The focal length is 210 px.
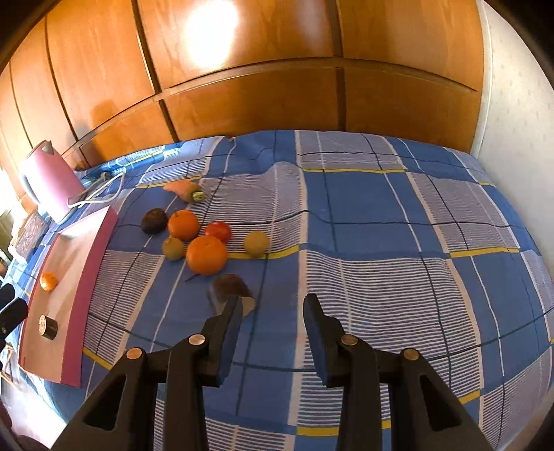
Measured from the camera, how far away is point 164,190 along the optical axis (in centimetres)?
33.7

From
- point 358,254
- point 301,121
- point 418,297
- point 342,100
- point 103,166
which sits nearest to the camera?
point 418,297

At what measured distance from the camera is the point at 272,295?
183mm

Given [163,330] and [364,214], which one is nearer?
[163,330]

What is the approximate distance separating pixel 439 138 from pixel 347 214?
396 mm

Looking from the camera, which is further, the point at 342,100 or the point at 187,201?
the point at 342,100

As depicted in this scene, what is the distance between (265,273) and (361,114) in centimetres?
38.7

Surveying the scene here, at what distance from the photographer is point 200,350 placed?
7.1 centimetres

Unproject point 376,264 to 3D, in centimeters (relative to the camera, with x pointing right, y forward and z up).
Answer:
(10.1, 18.7, -2.2)

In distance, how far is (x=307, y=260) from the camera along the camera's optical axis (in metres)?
0.186

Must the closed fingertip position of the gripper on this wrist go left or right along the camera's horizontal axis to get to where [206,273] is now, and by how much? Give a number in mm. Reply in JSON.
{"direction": "left", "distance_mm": 65}

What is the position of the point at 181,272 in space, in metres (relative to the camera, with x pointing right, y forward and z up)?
(-0.099, 0.216, -0.033)

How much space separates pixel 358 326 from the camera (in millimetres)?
146

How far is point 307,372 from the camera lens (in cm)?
12.9

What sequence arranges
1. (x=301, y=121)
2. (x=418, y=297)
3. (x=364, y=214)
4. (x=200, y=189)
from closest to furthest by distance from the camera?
(x=418, y=297) < (x=364, y=214) < (x=200, y=189) < (x=301, y=121)

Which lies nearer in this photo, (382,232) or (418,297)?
(418,297)

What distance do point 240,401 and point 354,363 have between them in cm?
11.0

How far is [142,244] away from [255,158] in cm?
22.4

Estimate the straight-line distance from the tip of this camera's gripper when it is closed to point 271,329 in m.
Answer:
0.045

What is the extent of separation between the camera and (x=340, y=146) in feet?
1.071

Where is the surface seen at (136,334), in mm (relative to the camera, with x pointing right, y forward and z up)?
(-136, 167, -92)

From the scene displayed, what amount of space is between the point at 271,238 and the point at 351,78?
1.182 ft

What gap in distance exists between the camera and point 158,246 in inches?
9.79

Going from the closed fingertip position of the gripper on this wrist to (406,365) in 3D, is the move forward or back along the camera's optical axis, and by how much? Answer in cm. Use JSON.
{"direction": "back", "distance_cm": 7.2}

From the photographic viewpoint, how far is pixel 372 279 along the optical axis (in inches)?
7.03

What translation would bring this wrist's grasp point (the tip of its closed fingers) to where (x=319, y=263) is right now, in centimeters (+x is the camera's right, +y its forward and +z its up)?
(4.1, 5.5, 1.7)

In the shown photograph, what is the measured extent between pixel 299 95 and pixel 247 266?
1.164 feet
